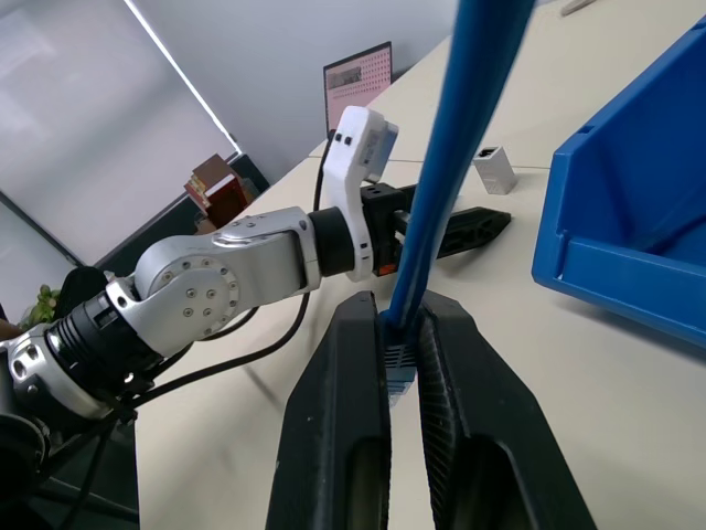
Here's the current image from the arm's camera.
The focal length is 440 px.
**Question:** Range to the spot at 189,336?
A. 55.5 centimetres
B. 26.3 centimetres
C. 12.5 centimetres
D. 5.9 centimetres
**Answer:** B

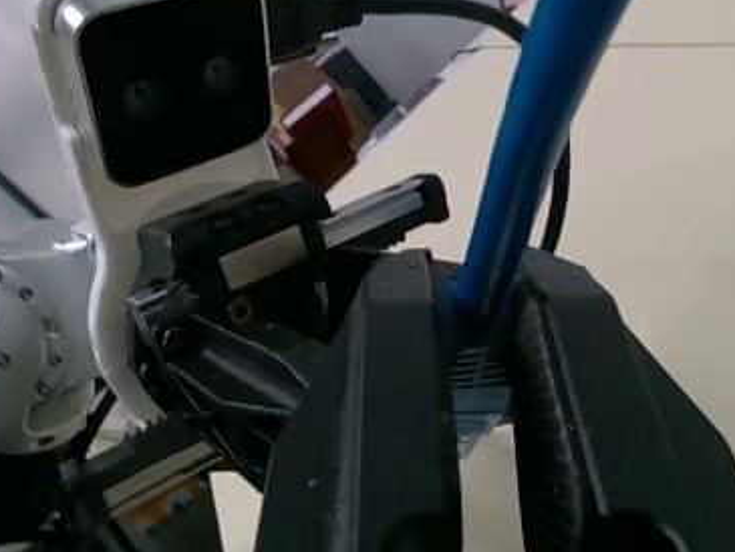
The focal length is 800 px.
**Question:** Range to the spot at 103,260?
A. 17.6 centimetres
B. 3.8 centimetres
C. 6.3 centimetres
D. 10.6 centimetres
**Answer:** A

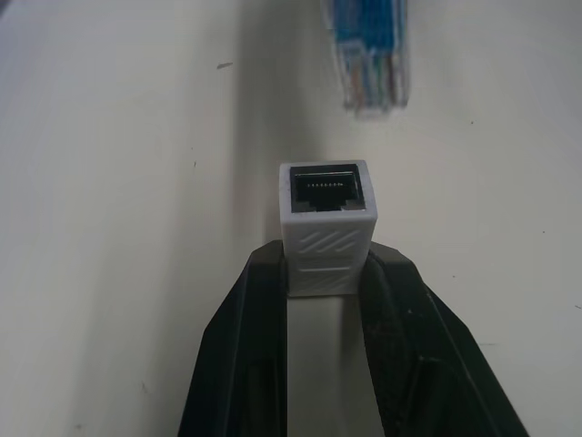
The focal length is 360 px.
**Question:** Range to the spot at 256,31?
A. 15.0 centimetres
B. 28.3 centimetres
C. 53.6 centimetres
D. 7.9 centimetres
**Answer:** A

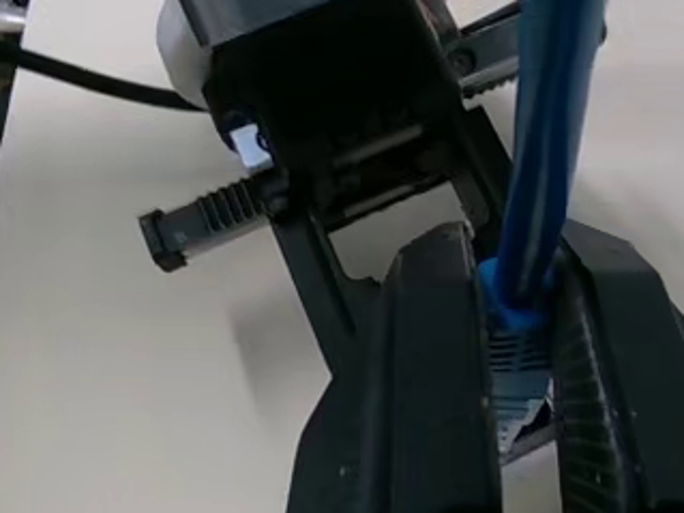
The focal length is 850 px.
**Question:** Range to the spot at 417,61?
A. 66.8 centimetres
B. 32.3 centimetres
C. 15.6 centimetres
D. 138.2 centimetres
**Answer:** C

